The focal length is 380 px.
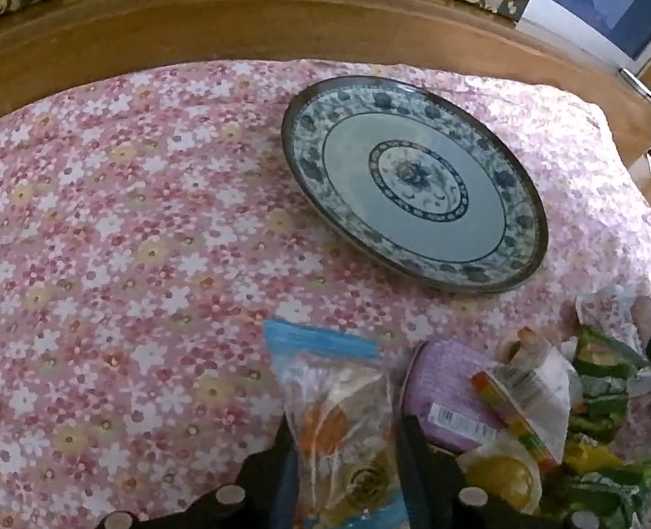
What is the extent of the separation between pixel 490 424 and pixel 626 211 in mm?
341

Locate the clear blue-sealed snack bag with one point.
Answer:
[341,424]

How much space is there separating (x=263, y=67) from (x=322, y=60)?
47 millimetres

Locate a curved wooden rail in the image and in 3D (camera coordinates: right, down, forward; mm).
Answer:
(215, 26), at (-67, -148, 189)

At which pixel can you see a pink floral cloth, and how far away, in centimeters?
[56,277], 13.7 centimeters

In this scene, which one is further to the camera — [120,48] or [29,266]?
[120,48]

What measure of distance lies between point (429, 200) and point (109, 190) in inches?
6.91

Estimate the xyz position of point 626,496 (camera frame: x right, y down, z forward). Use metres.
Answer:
(0.120, 0.086, 0.090)

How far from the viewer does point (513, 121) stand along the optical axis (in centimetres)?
30.3

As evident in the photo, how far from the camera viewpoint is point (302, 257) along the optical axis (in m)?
0.171

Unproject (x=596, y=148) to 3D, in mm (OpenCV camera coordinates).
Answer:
(325, -159, 358)

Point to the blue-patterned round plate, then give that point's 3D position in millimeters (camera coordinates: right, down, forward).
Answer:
(509, 252), at (110, -10, 207)

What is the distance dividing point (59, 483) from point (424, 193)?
23.2 cm

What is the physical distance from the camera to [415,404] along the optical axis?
13.1 cm

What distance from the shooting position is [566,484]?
116 millimetres

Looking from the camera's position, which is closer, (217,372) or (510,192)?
(217,372)

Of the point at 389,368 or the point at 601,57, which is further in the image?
the point at 601,57

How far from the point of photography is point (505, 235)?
0.714ft

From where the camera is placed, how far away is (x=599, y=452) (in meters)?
0.121

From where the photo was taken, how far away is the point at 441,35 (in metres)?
0.254

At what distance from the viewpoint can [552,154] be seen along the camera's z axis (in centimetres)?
30.6
